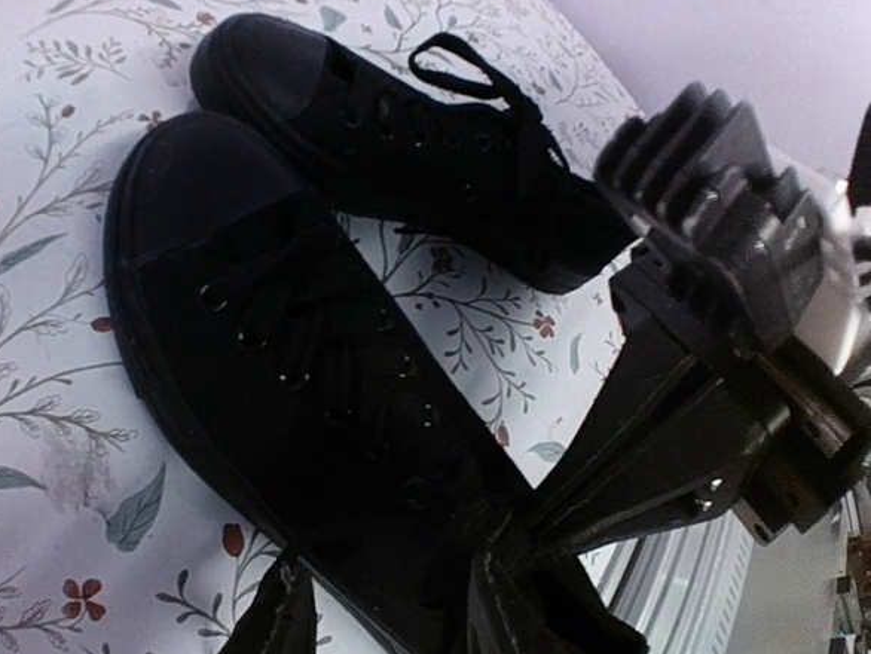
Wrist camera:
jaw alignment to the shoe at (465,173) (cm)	3.2 right / 5.5 up
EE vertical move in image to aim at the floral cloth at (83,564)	down
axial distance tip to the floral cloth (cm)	1.8
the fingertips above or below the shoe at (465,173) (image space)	below
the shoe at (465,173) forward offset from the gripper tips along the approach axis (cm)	16.3
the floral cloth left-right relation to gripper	left
